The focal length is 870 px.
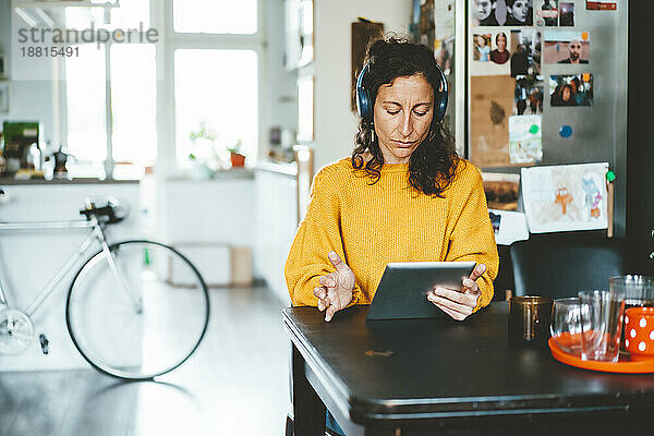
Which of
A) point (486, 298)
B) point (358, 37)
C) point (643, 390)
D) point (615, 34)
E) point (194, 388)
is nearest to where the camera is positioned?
point (643, 390)

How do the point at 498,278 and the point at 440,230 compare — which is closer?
the point at 440,230

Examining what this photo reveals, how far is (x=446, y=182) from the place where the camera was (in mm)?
2115

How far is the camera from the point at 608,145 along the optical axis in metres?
3.16

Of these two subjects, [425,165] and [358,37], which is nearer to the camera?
[425,165]

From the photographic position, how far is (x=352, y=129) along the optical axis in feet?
15.8

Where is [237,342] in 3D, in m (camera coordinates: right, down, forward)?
(-0.51, 0.71, 4.93)

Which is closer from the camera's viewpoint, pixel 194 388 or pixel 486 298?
pixel 486 298

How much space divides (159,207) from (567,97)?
4668 mm

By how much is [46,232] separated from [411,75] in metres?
2.83

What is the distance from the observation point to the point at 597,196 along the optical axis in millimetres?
3154

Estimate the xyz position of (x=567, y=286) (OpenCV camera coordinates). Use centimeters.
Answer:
(74, 21, 268)

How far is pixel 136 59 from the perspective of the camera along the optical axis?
4.69 metres

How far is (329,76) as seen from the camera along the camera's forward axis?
4.80 m

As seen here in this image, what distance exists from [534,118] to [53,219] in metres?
2.46

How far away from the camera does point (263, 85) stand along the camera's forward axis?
7.32 meters

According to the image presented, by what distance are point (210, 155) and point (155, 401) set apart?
3.76 m

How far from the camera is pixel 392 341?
167cm

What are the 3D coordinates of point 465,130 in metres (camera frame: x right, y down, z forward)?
(0.52, -0.33, 3.27)

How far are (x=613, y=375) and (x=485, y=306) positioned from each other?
2.06 feet

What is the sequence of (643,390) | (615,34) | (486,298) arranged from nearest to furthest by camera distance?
(643,390), (486,298), (615,34)

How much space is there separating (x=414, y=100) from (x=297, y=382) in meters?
0.72

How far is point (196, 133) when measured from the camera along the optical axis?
7227 millimetres
